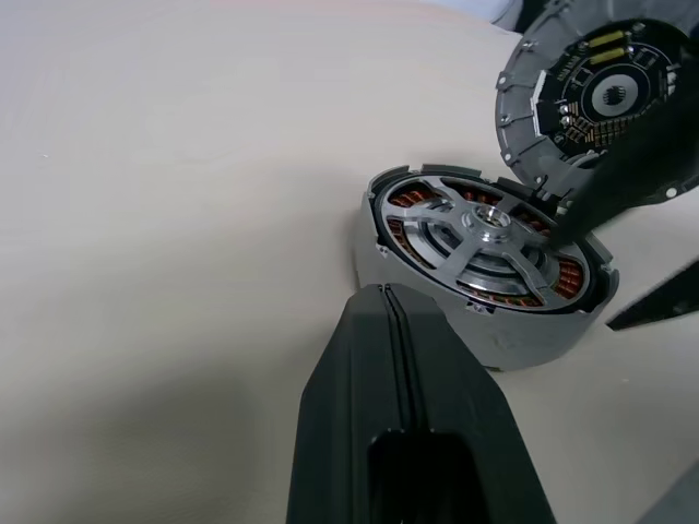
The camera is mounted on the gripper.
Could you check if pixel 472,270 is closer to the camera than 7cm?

no

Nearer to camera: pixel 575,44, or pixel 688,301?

I'd say pixel 688,301.

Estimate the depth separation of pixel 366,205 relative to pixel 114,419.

About 4.7cm.

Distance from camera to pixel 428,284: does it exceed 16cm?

no

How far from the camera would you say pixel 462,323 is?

Around 12.9cm.

